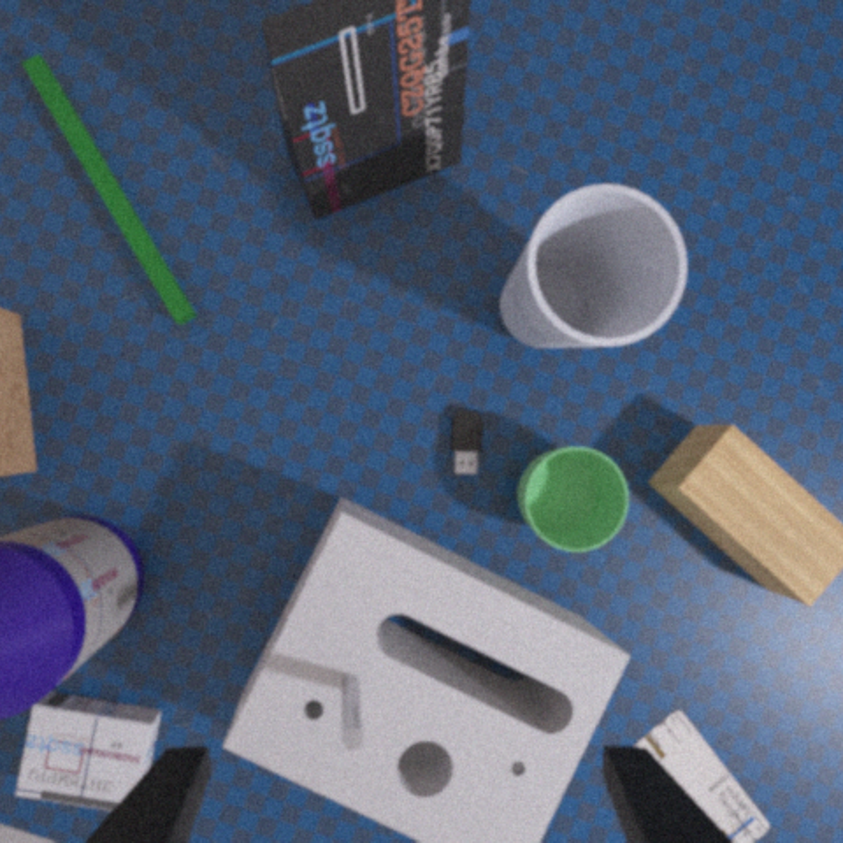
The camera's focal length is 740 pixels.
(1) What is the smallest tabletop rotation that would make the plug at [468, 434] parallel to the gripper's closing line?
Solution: about 87°
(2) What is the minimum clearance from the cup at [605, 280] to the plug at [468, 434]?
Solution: about 45 mm
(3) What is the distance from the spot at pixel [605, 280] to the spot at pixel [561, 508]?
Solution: about 124 mm
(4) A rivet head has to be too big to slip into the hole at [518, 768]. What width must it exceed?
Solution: about 7 mm
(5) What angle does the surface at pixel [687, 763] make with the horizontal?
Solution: about 0°
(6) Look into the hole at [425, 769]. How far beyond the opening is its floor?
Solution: about 33 mm
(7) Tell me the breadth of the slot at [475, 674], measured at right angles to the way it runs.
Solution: about 21 mm
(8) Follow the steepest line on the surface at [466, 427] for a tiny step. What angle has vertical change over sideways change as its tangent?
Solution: about 1°
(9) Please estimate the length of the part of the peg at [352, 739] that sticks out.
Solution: about 60 mm
